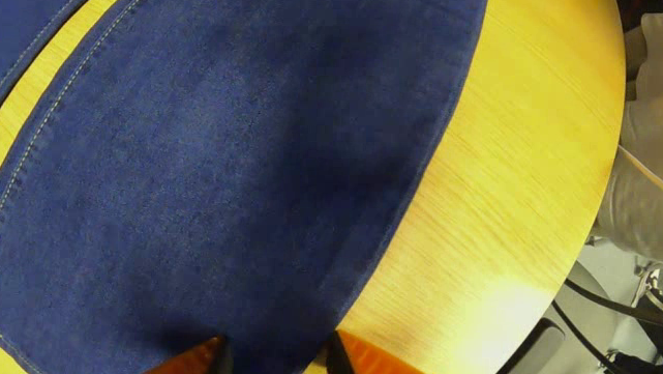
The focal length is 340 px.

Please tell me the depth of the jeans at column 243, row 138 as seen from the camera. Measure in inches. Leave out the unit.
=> 5.4
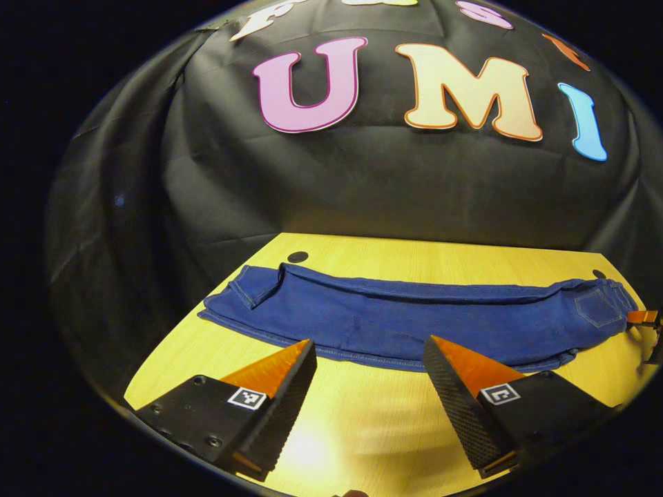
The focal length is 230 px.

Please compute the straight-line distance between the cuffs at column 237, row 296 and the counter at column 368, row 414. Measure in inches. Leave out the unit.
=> 14.7
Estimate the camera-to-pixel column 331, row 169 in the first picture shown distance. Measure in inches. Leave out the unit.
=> 5.6
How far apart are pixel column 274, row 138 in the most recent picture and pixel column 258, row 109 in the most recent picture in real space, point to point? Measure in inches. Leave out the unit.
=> 4.7
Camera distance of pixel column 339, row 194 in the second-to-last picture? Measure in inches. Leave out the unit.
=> 5.5
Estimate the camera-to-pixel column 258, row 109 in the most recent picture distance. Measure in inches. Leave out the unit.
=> 18.7
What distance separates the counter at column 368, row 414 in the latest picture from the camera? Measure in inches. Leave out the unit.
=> 7.7
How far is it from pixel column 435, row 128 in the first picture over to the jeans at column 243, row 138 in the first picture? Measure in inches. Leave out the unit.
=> 3.5
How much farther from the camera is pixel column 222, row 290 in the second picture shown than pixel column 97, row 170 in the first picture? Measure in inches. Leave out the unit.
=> 13.8
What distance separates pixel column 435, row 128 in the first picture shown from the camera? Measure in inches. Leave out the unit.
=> 5.9
